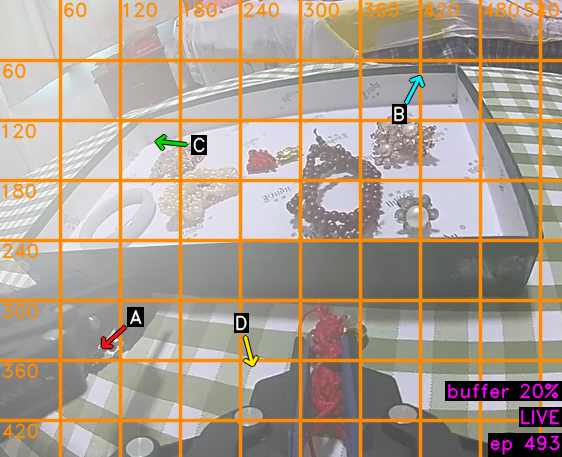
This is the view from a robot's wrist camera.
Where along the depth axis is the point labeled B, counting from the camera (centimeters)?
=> 26.3 centimetres
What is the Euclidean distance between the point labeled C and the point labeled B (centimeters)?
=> 27.6 centimetres
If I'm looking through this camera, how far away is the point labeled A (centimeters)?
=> 15.9 centimetres
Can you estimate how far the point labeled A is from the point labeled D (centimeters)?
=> 8.3 centimetres
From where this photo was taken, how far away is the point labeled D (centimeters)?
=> 13.9 centimetres
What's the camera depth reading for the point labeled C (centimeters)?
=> 37.3 centimetres
